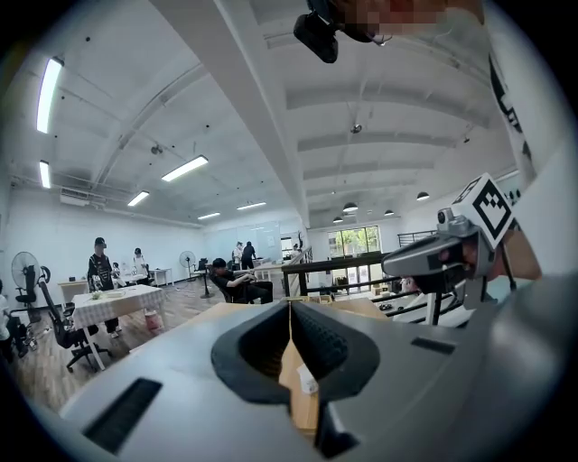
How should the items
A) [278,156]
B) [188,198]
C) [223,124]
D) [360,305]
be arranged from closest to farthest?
[360,305] < [278,156] < [223,124] < [188,198]

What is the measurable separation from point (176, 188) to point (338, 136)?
575.1 centimetres

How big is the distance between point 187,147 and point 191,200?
11.280ft

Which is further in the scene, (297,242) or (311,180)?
(297,242)

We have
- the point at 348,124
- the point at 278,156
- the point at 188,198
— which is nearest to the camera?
the point at 278,156

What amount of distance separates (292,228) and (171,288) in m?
5.800

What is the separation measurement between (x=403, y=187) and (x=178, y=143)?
887.6cm

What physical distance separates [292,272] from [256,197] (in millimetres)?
5729

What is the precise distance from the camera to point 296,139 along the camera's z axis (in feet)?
10.733

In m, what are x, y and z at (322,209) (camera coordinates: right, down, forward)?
(1.780, -1.171, 6.925)

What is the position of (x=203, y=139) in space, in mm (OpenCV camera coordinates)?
(-2000, -2191, 2532)

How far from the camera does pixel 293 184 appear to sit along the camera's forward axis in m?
2.244

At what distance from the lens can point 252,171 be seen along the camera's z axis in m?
4.379

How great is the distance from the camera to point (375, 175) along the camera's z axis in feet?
16.101

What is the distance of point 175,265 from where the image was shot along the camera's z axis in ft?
16.378

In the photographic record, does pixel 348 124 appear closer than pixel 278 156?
No

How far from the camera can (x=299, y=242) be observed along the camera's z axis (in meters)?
6.011

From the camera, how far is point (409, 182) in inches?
201.09

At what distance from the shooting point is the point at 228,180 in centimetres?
456.1

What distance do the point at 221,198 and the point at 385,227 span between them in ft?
27.499

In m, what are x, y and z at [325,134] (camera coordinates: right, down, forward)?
(0.997, -2.641, 3.163)

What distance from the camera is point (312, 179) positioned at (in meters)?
4.912

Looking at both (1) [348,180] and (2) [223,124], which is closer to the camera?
(2) [223,124]
